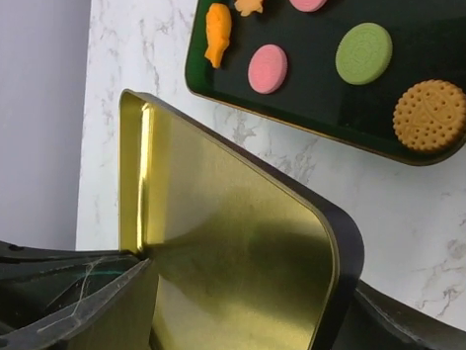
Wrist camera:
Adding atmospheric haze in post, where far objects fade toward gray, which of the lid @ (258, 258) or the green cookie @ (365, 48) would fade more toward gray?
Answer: the green cookie
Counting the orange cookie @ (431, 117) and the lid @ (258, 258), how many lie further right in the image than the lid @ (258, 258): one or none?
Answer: one
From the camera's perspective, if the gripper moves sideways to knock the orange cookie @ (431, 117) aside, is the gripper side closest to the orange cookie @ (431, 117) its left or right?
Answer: right
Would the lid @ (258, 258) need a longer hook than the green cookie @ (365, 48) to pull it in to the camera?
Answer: no
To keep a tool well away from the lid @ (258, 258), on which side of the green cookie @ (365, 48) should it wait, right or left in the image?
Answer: right
